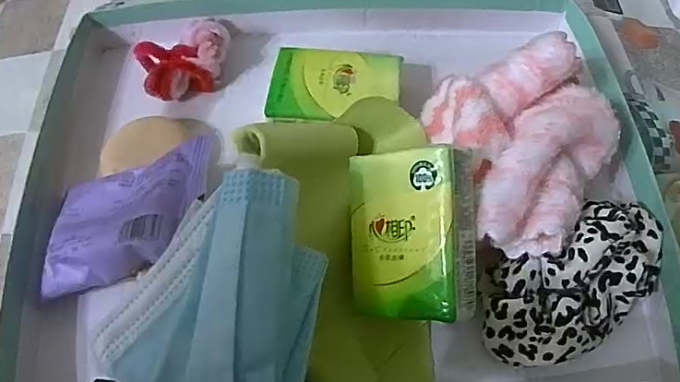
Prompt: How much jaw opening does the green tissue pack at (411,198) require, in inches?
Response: Roughly 1.9 in

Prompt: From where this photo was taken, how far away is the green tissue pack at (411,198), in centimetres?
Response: Roughly 20.6 cm

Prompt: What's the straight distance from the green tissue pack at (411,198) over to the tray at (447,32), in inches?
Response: Roughly 6.3 in

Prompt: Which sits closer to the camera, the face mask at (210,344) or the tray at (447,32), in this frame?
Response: The face mask

